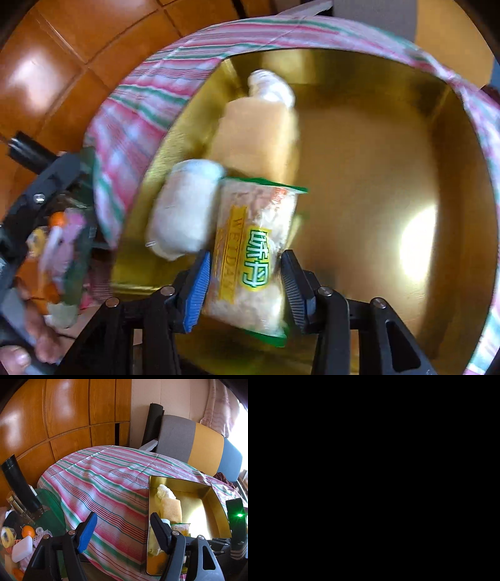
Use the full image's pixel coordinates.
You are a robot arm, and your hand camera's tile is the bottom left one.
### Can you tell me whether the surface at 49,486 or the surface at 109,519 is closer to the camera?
surface at 109,519

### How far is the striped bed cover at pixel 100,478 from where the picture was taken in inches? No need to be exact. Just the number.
14

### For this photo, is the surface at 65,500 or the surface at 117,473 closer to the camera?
surface at 65,500

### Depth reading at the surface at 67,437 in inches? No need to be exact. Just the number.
21

